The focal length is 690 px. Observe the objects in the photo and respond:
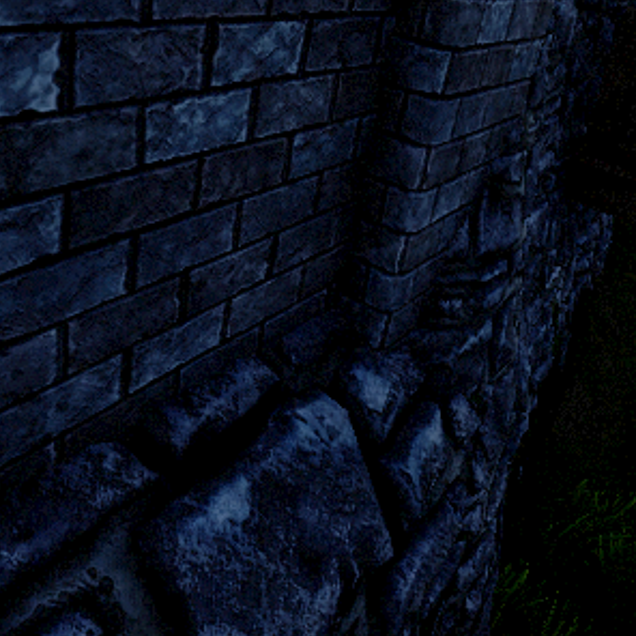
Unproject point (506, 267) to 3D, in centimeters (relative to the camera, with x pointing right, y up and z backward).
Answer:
(93, 27, -341)

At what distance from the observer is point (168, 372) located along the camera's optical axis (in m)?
2.27

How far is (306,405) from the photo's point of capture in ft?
8.55

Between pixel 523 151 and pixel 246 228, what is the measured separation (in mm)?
1758

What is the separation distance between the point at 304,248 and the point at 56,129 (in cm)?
126

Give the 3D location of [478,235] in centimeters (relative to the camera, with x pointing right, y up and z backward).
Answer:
(76, 41, -324)

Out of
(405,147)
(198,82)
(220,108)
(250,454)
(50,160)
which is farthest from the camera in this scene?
(405,147)

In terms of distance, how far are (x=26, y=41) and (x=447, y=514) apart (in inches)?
107

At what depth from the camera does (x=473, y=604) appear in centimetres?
407

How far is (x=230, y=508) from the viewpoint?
7.27ft

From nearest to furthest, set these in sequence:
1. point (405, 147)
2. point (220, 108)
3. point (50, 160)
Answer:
point (50, 160) < point (220, 108) < point (405, 147)

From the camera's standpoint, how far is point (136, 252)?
1878 millimetres

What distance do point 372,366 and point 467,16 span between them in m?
1.45

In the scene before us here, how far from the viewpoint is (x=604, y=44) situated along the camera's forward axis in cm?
540

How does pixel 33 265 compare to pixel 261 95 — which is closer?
pixel 33 265

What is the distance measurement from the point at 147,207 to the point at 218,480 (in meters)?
0.91

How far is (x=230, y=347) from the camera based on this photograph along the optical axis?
251 cm

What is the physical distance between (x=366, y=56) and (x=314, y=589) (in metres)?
1.83

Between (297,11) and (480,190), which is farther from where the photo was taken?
(480,190)

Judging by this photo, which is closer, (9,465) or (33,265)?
(33,265)

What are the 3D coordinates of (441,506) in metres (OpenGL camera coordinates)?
(0.56, -0.82, -3.32)

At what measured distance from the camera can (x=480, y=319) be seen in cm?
339

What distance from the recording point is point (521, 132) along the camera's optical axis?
324cm
